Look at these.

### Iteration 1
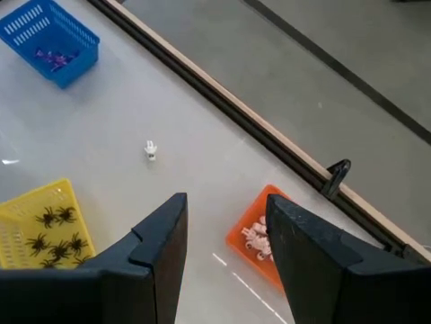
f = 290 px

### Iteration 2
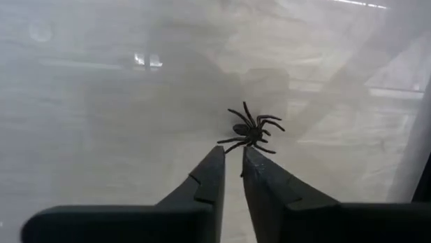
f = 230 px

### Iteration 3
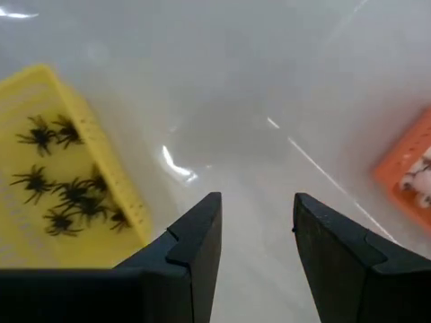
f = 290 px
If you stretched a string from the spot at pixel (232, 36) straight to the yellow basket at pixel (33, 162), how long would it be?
19.6 cm
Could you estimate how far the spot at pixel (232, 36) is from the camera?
23.9 cm
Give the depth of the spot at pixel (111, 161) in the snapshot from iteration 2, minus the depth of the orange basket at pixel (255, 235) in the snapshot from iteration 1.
-34.1 cm
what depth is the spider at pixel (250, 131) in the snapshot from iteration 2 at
12.4 cm
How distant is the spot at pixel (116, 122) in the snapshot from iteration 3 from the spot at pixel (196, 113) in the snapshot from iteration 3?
6.8 cm
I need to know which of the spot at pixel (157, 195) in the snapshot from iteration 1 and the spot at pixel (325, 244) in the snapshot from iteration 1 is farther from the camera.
the spot at pixel (157, 195) in the snapshot from iteration 1
